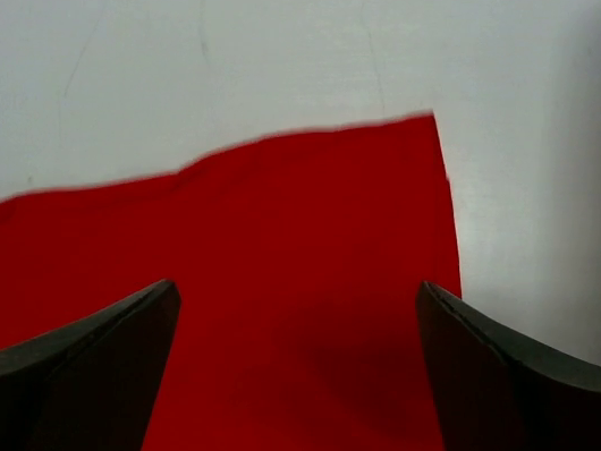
depth at the spot at [79, 134] (inches) = 13.6
the spot at [111, 178] distance from lens (inches) = 13.2
depth of the spot at [440, 252] (inches) = 10.8
the spot at [464, 297] distance from viewpoint (inches) = 10.7
the spot at [235, 81] depth value (inches) = 12.6
the spot at [369, 266] camera range (inches) = 11.2
spatial distance the spot at [440, 252] to the spot at [464, 297] (inches) = 1.2
the spot at [50, 343] to the spot at [369, 266] dist (inches) = 8.5
